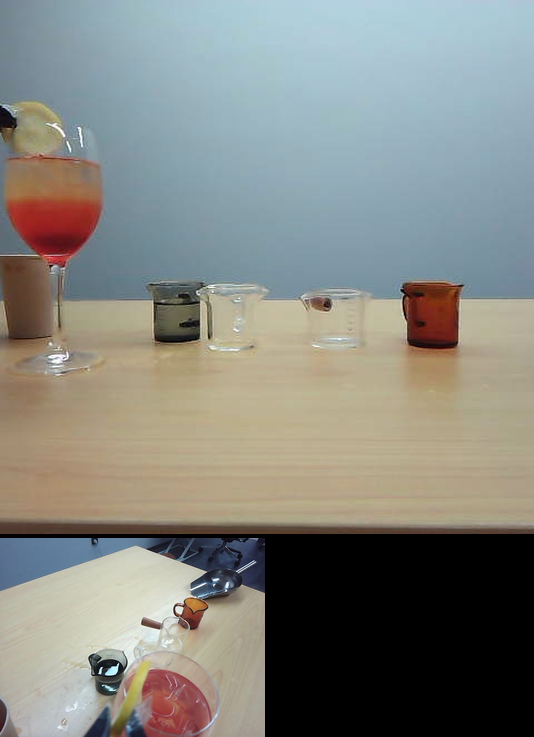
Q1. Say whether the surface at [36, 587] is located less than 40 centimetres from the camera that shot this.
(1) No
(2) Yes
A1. 1

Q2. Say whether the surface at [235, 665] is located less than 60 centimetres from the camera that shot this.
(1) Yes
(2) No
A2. 1

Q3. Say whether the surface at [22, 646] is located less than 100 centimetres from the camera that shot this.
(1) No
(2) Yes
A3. 2

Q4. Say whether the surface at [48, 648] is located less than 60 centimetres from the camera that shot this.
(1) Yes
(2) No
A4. 1

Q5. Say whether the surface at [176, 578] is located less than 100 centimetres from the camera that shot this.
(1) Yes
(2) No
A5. 1

